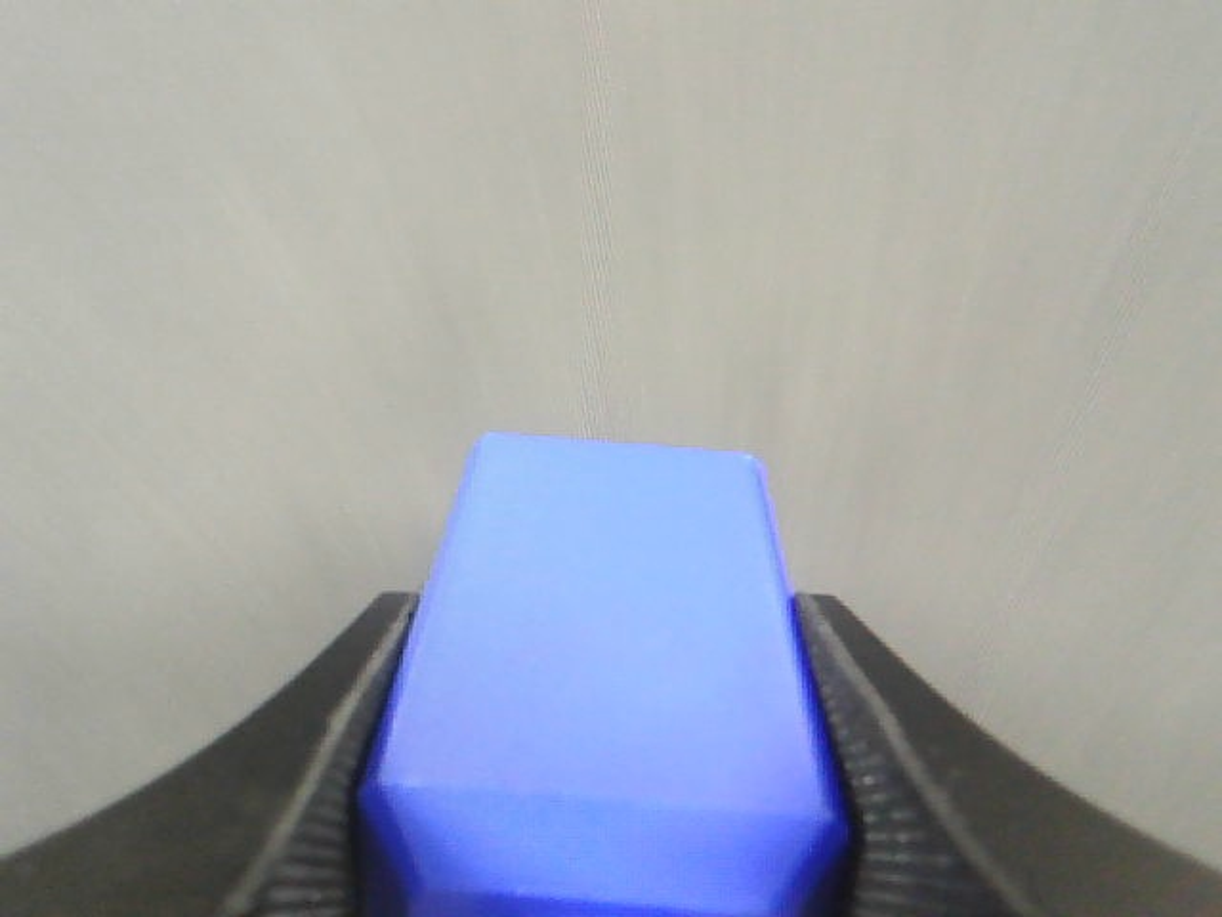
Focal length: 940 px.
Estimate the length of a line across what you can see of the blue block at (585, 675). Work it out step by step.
True size ≈ 4.2 cm
Endpoints: (398, 675), (808, 675)
Size in pixels = 808 - 398 = 410 px
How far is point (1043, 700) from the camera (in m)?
0.301
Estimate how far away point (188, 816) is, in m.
0.075
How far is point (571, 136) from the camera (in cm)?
30.5
